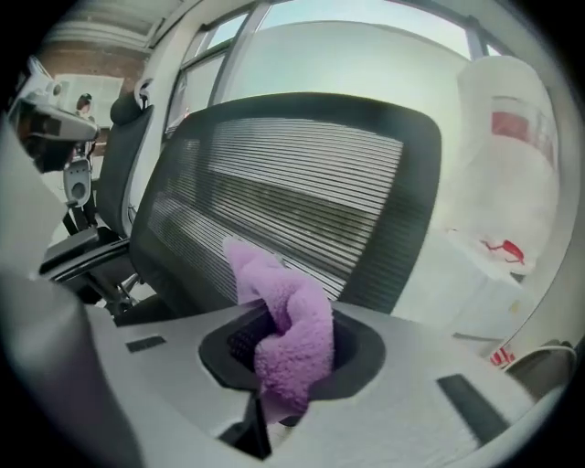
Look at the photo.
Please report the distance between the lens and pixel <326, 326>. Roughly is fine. Roughly 6 cm from the viewpoint.
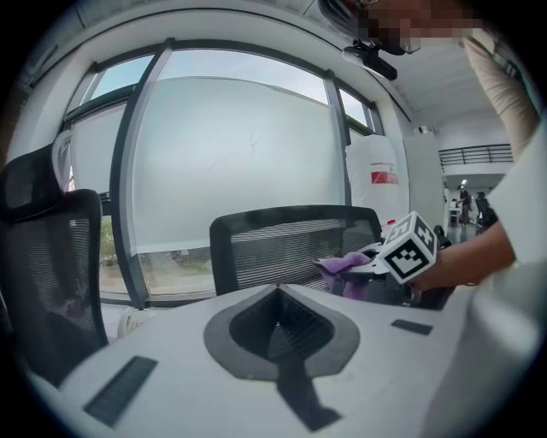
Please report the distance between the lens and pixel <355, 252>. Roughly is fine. Roughly 26 cm from the viewpoint.
